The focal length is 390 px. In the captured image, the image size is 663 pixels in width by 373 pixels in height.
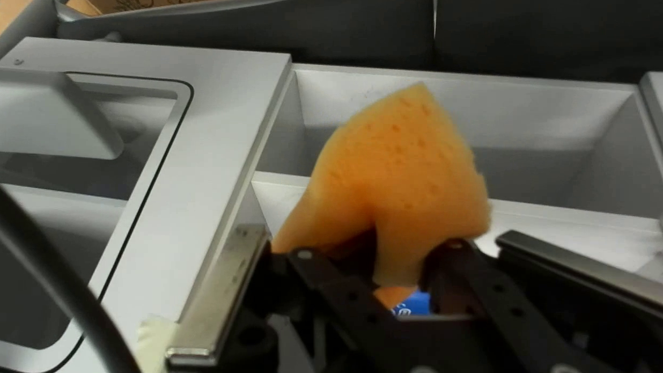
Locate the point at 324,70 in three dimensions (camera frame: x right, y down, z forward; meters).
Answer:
(-0.005, -0.094, 0.317)

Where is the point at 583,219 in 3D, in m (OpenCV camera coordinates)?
(0.141, 0.018, 0.220)

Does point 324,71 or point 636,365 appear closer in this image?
point 636,365

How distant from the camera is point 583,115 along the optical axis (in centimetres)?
29.1

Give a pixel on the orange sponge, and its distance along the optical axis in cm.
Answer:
(402, 172), 12.4 cm

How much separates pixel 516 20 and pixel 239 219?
0.24 m

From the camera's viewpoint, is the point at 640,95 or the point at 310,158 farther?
the point at 310,158

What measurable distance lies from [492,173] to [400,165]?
0.872 ft

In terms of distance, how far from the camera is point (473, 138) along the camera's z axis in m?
0.33

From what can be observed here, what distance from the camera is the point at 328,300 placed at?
10.0 cm

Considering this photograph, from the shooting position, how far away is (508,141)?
1.075 feet

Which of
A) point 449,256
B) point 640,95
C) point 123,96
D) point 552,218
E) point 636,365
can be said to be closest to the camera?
point 636,365

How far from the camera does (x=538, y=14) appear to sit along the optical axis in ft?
0.92

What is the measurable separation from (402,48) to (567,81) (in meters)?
0.13

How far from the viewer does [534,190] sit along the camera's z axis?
0.36 meters

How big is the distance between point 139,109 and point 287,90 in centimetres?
11.9

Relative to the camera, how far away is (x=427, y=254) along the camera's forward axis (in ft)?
0.44

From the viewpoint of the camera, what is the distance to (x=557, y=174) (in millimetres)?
342
